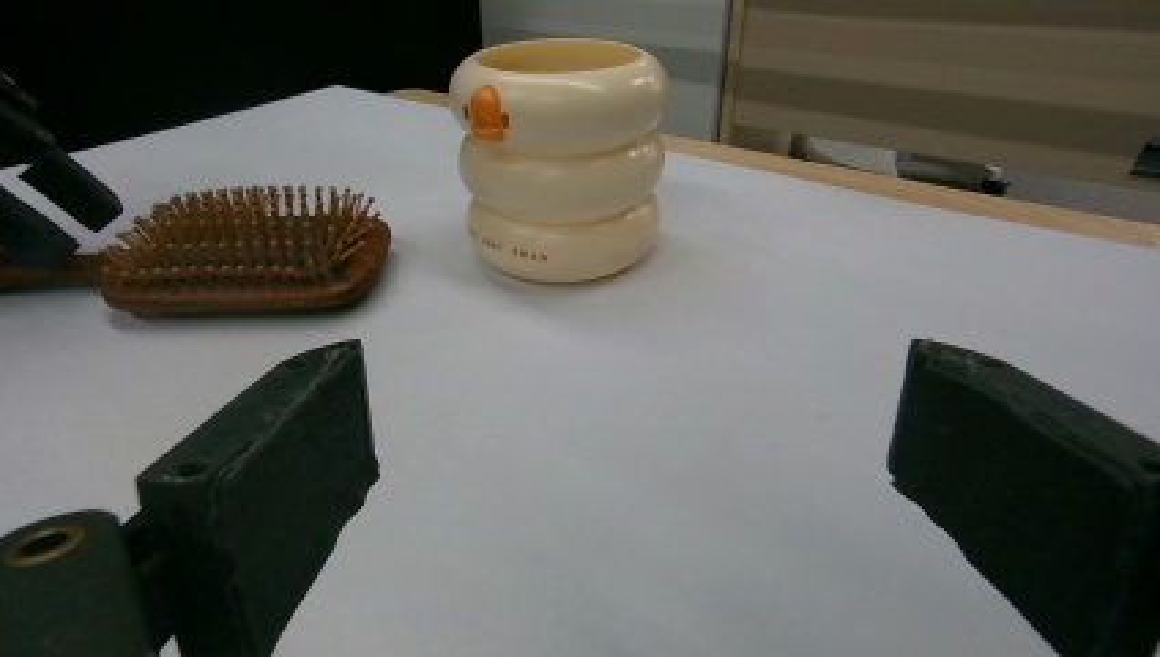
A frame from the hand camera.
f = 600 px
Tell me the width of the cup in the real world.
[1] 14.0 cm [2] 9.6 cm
[2]

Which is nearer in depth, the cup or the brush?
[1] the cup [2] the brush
[1]

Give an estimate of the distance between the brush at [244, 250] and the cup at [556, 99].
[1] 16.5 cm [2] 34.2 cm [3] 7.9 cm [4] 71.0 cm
[1]

